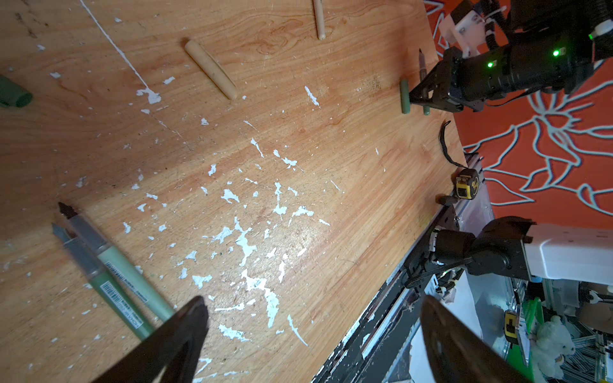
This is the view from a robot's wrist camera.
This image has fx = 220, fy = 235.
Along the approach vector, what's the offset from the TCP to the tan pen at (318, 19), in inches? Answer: 11.4 inches
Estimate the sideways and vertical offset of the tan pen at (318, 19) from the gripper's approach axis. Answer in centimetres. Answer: right 1.1 centimetres, up 14.4 centimetres
